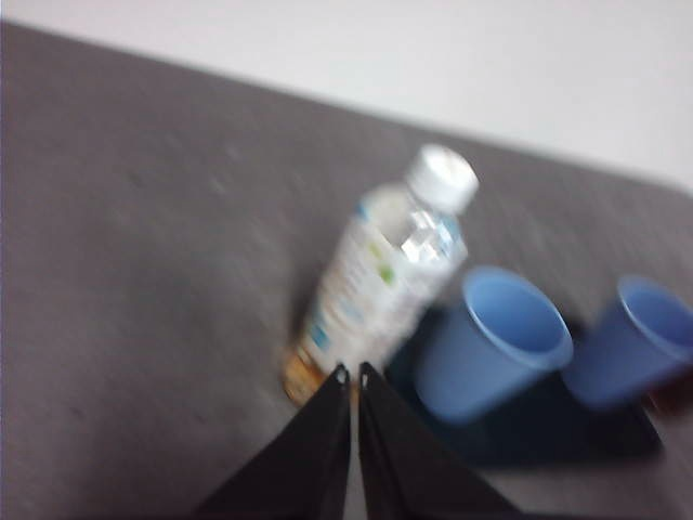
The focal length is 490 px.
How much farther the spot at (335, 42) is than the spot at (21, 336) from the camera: 343 mm.
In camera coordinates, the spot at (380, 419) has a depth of 92 mm.
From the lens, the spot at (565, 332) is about 354 mm away.
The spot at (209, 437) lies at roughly 326 mm from the camera.
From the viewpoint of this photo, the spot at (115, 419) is 313 mm away.
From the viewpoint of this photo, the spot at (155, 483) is 295 mm away.
